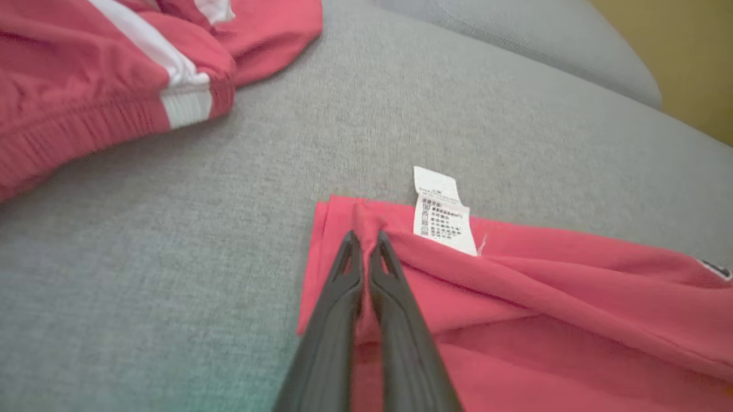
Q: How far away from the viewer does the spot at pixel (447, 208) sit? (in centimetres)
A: Depth: 13.7cm.
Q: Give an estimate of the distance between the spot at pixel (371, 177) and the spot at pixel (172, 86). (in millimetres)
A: Just about 93mm.
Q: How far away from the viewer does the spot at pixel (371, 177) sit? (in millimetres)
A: About 145mm.
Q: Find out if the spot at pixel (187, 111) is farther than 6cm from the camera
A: yes
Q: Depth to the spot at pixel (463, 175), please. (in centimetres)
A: Somewhere near 16.3cm.
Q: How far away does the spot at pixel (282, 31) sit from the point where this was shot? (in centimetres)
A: Roughly 17.1cm from the viewpoint.
